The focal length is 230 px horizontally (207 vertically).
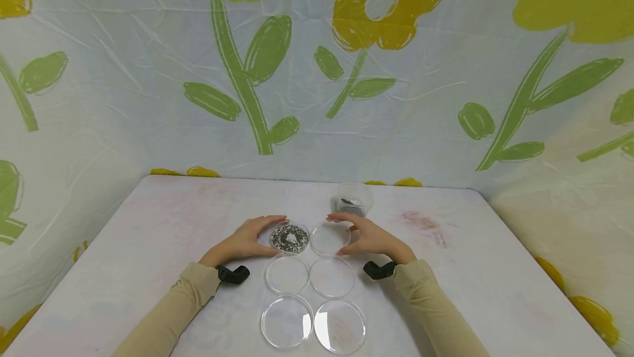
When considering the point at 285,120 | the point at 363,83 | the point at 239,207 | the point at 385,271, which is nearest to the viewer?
the point at 385,271

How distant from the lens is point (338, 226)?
573 mm

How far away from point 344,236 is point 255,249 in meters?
0.21

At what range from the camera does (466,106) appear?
0.53 m

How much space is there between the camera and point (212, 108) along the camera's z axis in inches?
20.17

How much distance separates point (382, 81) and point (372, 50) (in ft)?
0.23

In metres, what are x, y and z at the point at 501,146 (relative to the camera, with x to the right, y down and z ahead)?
(0.494, -0.089, 0.597)

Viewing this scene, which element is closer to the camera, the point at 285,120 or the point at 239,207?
the point at 285,120

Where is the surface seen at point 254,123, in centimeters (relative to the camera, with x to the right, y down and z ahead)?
(-13.1, -14.1, 55.3)

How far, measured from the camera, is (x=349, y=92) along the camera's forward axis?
1.605ft

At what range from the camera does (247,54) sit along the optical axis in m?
0.44

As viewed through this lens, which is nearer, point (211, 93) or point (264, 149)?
point (211, 93)

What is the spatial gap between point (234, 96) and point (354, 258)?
18.34 inches

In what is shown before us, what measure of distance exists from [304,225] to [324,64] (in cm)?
39.0

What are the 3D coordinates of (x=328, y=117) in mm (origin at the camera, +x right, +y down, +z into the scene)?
(44, -151, 528)

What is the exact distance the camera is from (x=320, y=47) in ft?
1.40

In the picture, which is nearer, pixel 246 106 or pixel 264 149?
pixel 246 106

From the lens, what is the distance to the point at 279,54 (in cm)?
43.8

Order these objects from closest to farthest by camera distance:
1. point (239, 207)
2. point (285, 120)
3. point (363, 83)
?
point (363, 83) → point (285, 120) → point (239, 207)

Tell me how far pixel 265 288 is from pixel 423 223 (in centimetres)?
42.8

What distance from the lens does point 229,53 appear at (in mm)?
439

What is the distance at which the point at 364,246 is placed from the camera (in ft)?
1.47

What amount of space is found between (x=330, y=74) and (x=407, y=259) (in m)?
0.42
